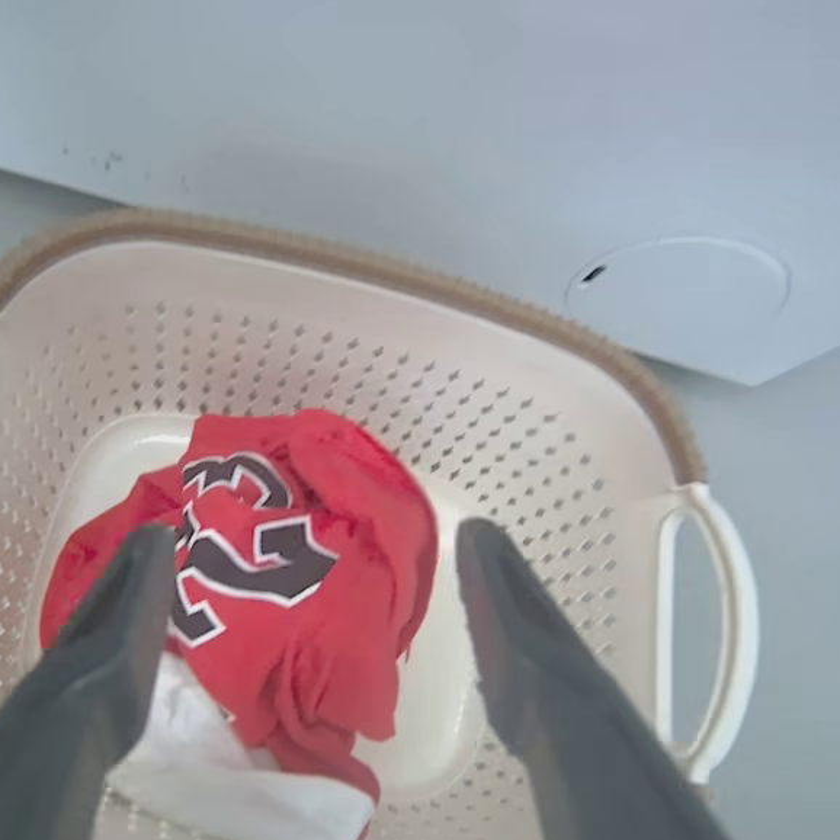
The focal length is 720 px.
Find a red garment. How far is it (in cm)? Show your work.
Pixel: (288, 496)
Endpoints: (128, 498), (408, 642)
Apparent size = sqrt((408 - 128)**2 + (642 - 498)**2) = 315 px
Physical size ~ 14.7 cm
Distance = focal length * physical size / apparent size = 720 * 14.7 / 315 = 33.6 cm
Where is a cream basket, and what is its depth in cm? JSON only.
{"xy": [153, 318], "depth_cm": 32.1}
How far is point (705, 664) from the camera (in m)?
0.444
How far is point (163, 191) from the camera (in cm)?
39.9
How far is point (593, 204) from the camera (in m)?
0.347
